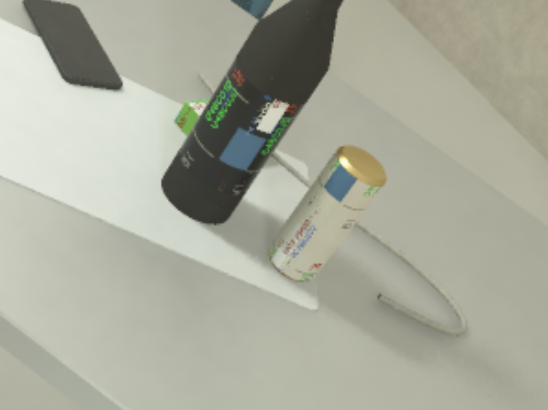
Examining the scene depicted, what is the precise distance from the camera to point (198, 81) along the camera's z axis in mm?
1155

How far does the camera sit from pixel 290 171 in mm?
1100

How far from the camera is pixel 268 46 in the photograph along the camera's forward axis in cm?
84.5

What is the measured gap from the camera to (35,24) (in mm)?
1046

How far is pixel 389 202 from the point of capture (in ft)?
3.856

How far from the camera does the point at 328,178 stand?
2.931ft

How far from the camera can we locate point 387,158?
49.73 inches

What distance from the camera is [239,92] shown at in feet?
2.855
